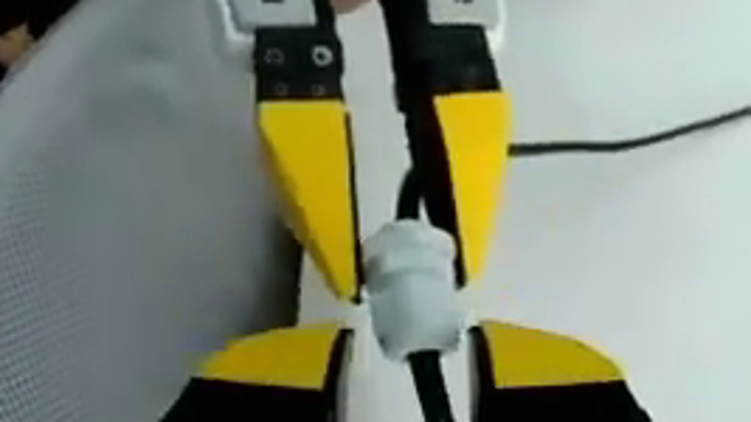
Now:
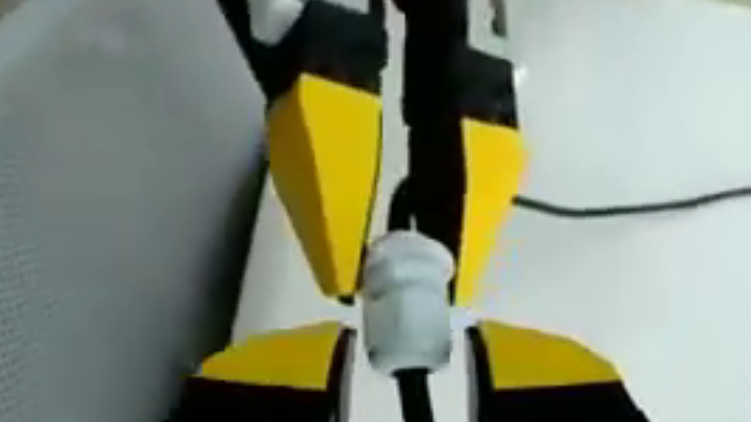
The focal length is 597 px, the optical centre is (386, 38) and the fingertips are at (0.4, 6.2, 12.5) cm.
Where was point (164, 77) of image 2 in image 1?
[192, 92]
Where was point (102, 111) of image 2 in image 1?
[136, 139]
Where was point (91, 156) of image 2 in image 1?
[132, 182]
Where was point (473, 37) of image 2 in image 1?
[435, 12]
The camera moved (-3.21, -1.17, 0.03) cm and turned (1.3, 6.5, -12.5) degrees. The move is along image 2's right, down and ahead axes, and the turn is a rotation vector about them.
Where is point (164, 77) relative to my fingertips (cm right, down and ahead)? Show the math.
In image 1: (192, 92)
Lens distortion: small
Corrected for the turn = (192, 92) rotated by (-1.3, -6.5, 12.5) degrees = (105, 55)
Disparity in x = 105 − 164 = -59 px
Pixels from centre = 105 − 386 = -281 px
Depth = (focal length × move right − pixels from centre × move ahead) ÷ disparity = (597 × (-3.21) − (-281) × 0.03) ÷ (-59) = (-1916.37 − (-8.43)) ÷ (-59) = -1907.94 ÷ (-59) = 32.3 cm
Right of the camera ≈ -12.7 cm
Down from the camera ≈ 2.2 cm
Offset = (right, down, depth) − fingertips = (-12.7, 2.2, 32.3) − (0.4, 6.2, 12.5) = (-13.1, -4.0, 19.8) cm
Would the fingertips close on that exact spot? no
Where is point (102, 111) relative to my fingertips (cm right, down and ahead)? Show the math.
In image 1: (136, 139)
Lens distortion: significant, but it mostly cancels in the depth
Corrected for the turn = (136, 139) rotated by (-1.3, -6.5, 12.5) degrees = (33, 91)
Disparity in x = 33 − 102 = -69 px
Pixels from centre = 33 − 386 = -353 px
Depth = (focal length × move right − pixels from centre × move ahead) ÷ disparity = (597 × (-3.21) − (-353) × 0.03) ÷ (-69) = (-1916.37 − (-10.59)) ÷ (-69) = -1905.78 ÷ (-69) = 27.6 cm
Right of the camera ≈ -14.3 cm
Down from the camera ≈ 3.7 cm
Offset = (right, down, depth) − fingertips = (-14.3, 3.7, 27.6) − (0.4, 6.2, 12.5) = (-14.7, -2.5, 15.1) cm
Would the fingertips close on that exact spot? no
